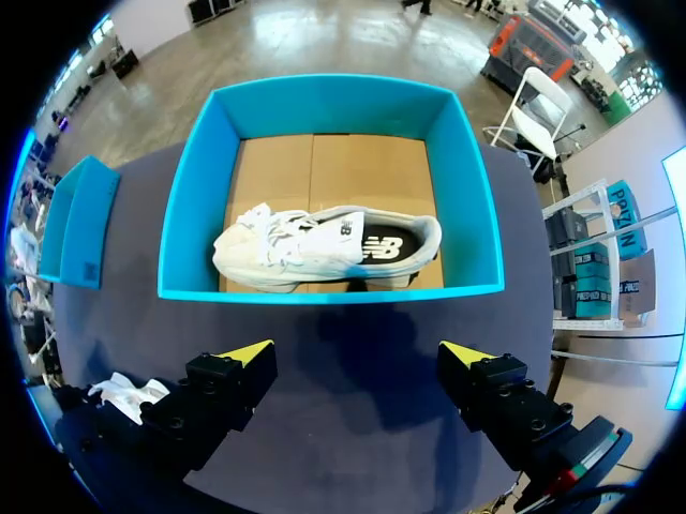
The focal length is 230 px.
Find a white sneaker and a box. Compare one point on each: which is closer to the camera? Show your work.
White sneaker: at (270, 251), depth: about 23.5 cm
Box: at (308, 104), depth: about 28.1 cm
Depths: 23.5 < 28.1
Closer: white sneaker
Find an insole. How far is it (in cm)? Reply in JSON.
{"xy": [387, 245], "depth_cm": 28.8}
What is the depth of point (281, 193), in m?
0.335
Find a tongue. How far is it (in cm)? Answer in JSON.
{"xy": [334, 238], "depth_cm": 21.7}
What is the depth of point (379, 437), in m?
0.295
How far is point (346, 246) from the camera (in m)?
0.209
